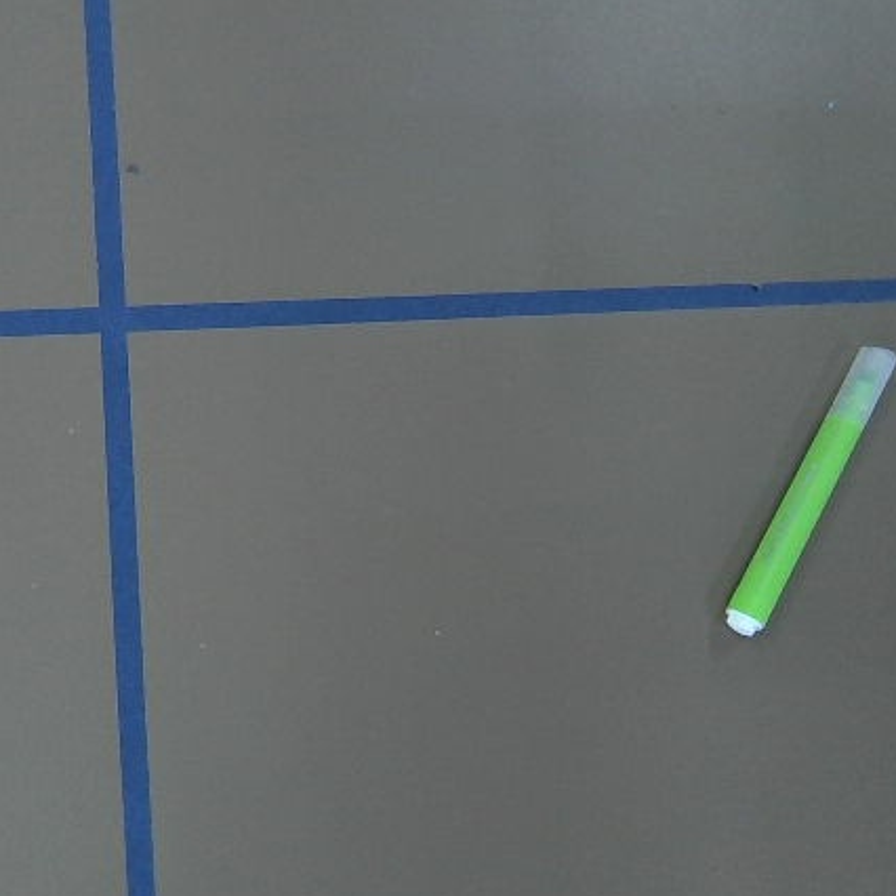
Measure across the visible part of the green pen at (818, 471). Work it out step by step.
Physical span ~ 13.6 cm
Edges: (738, 632), (880, 348)
Span in pixels = sqrt((880 - 738)**2 + (632 - 348)**2) = 318 px
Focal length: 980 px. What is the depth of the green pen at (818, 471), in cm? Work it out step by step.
Distance from the camera = focal length * physical span / span in pixels = 980 * 13.6 / 318 = 41.9 cm
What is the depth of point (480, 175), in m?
0.403
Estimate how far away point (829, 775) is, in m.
0.405
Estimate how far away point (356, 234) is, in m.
0.394
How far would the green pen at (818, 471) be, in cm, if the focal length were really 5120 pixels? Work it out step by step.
Distance from the camera = focal length * physical span / span in pixels = 5120 * 13.6 / 318 = 219.0 cm
